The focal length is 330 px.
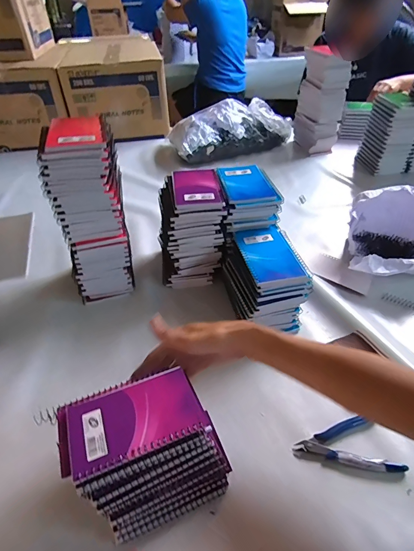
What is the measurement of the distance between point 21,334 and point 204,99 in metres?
2.06

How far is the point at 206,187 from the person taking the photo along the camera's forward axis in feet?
1.92

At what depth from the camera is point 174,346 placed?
1.336 feet

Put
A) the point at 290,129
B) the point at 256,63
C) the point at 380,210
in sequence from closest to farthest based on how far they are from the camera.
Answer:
the point at 380,210
the point at 290,129
the point at 256,63

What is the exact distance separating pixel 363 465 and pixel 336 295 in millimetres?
292

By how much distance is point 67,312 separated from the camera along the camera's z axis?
0.60 meters

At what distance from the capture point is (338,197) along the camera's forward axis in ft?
2.95

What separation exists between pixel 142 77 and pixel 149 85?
3.4 cm

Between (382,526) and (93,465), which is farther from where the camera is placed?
(382,526)

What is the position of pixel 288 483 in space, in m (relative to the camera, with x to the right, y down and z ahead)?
(0.095, 0.245, 0.391)

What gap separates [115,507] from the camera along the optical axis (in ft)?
1.08

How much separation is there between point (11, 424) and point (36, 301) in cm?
22.5

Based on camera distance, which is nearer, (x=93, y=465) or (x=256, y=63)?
(x=93, y=465)

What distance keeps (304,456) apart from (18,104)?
1.32 m

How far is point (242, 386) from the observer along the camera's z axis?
1.600 ft

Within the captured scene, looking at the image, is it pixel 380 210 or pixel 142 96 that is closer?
pixel 380 210

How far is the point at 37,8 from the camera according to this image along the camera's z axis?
123.3cm

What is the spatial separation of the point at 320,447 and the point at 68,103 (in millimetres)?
1251

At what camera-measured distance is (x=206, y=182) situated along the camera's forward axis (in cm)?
59.9

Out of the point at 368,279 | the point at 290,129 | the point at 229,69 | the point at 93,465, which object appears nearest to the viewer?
the point at 93,465

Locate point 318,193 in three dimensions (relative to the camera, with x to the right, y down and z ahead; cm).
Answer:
(30.8, -22.7, 91.9)

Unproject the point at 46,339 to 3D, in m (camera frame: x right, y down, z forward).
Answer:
(-0.272, 0.109, 0.564)

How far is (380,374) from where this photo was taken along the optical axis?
33.2 centimetres
